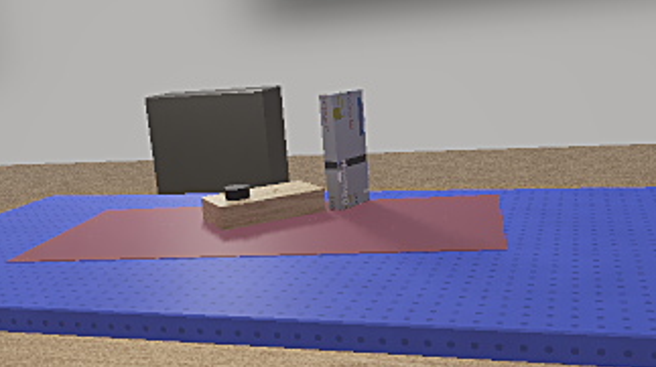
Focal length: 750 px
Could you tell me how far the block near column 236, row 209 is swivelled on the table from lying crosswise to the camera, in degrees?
27
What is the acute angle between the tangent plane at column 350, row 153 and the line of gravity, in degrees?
0
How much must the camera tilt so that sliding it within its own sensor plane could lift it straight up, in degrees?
11
